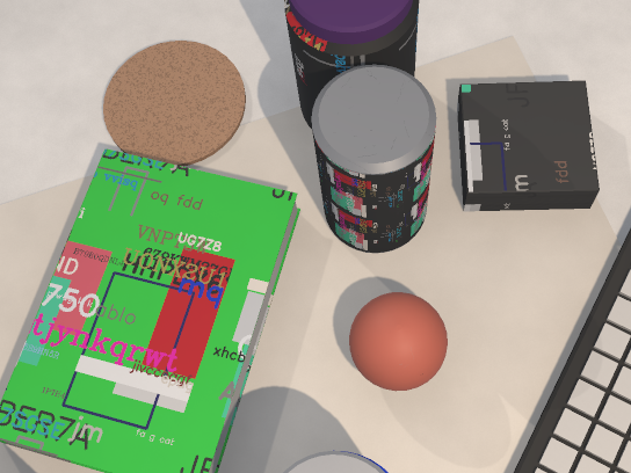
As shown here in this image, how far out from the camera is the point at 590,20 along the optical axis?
635 millimetres

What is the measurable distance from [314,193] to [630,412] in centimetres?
23.5

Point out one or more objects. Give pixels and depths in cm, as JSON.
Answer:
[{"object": "can", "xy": [374, 155], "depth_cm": 46.9}, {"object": "coaster", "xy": [174, 102], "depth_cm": 62.6}, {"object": "ball", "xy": [398, 341], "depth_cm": 49.9}, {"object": "book", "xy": [150, 324], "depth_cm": 54.5}]

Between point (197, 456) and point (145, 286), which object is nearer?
point (197, 456)

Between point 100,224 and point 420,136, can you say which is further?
point 100,224

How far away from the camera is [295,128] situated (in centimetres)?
61.7

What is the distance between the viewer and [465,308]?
1.841ft

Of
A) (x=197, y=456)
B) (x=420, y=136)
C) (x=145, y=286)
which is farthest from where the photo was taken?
(x=145, y=286)

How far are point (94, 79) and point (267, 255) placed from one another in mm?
197

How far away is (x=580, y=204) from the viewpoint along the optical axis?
0.57 metres

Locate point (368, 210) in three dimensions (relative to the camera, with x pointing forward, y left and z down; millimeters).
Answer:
(513, -30, -15)

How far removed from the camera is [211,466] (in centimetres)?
52.2

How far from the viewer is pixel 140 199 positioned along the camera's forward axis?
0.58 metres

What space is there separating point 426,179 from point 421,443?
154 millimetres

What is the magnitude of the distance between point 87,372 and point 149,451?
61 mm

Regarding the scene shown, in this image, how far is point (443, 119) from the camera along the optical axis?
2.006 feet

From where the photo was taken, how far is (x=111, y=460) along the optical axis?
51.6 centimetres

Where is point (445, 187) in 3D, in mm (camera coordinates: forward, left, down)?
(593, -85, -32)
